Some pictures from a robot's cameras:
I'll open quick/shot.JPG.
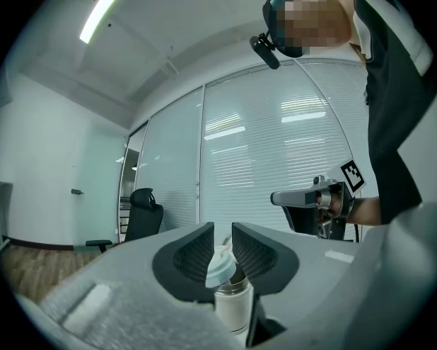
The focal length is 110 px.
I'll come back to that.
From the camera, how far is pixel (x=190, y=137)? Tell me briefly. Pixel (x=190, y=137) sits 97.2 centimeters from the camera.
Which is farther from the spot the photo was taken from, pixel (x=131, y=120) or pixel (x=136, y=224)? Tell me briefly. When pixel (x=131, y=120) and pixel (x=136, y=224) are compared by camera distance, the farther is pixel (x=131, y=120).
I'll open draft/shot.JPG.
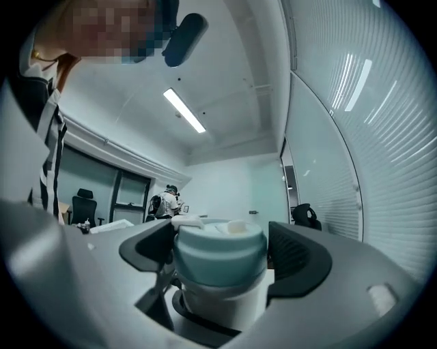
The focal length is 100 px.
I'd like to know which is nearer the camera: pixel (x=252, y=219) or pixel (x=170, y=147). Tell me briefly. Out of pixel (x=252, y=219) and pixel (x=170, y=147), closest to the camera is pixel (x=252, y=219).
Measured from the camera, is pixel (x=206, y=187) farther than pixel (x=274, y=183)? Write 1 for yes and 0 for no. 1
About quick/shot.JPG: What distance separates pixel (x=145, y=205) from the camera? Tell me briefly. Looking through the camera, pixel (x=145, y=205) is about 73.7 centimeters away.
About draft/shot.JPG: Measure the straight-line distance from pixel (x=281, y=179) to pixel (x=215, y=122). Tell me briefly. Measured point to point, pixel (x=281, y=179) and pixel (x=215, y=122) are 238.1 centimeters apart.
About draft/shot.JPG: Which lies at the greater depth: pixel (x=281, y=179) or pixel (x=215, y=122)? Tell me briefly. Of the pair pixel (x=281, y=179) and pixel (x=215, y=122), the one farther out is pixel (x=215, y=122).
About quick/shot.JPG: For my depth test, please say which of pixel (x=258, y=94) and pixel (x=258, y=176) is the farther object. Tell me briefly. Out of pixel (x=258, y=94) and pixel (x=258, y=176), the one further from the camera is pixel (x=258, y=94).
